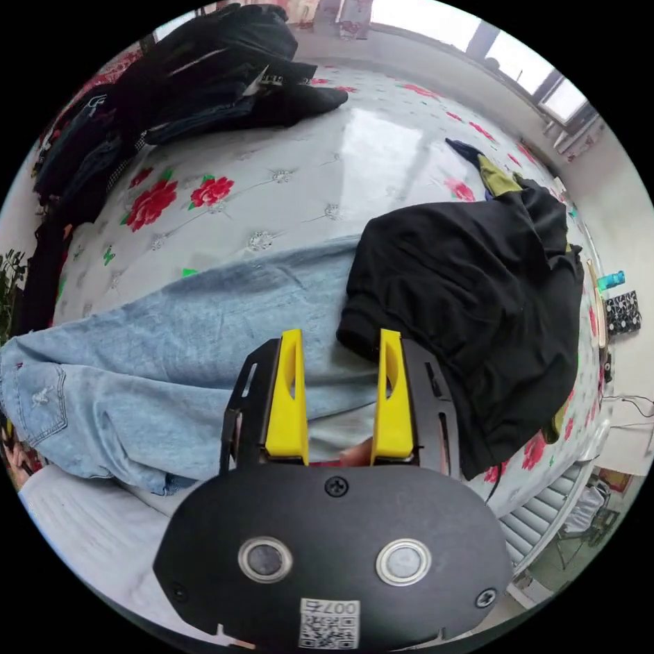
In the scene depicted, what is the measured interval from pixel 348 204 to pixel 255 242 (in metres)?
0.15

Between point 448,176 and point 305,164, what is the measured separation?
0.30 metres

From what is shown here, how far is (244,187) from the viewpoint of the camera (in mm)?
263

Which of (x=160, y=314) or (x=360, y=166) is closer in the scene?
(x=160, y=314)

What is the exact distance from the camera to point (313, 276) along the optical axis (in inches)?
9.49

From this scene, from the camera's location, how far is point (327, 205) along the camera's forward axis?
262 millimetres

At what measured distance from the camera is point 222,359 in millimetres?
208

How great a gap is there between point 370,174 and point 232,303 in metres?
0.31

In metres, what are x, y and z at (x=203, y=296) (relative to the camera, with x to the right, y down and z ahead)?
(-0.165, -0.041, 0.229)

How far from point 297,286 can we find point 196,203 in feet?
0.83

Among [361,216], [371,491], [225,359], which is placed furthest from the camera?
[361,216]

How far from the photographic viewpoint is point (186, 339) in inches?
8.51

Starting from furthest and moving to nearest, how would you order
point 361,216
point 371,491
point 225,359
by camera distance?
point 361,216 > point 225,359 > point 371,491

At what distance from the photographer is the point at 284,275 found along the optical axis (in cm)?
23.9

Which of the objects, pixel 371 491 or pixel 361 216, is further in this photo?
pixel 361 216

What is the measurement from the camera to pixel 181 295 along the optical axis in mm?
228

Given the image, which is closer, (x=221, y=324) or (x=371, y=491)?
(x=371, y=491)

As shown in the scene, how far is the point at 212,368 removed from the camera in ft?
0.67

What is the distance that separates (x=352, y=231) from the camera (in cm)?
25.6

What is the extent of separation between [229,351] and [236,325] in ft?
0.11

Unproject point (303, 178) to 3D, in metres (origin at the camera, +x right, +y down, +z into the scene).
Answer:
(-0.039, -0.247, 0.270)

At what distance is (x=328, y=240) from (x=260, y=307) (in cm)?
12.7

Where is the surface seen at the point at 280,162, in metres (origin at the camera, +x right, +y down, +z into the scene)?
(-0.085, -0.301, 0.276)
